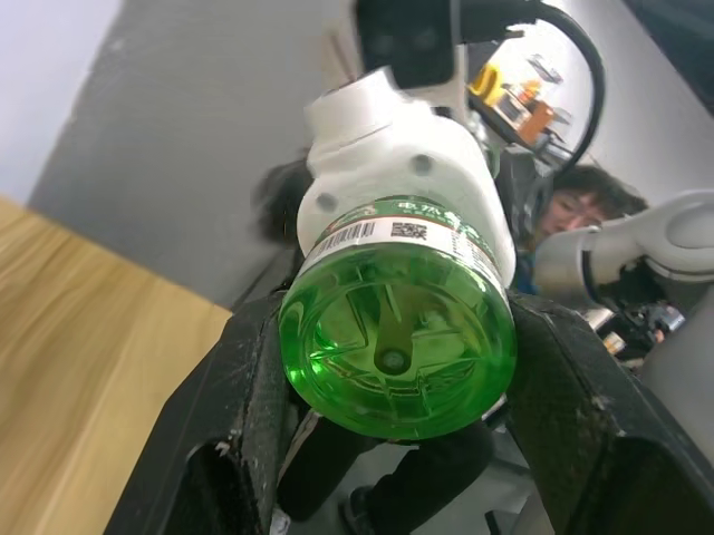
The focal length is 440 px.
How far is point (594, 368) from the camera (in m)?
0.065
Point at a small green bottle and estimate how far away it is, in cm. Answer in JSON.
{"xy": [397, 337], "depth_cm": 8.5}
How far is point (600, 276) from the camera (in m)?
0.317
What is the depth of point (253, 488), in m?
0.063
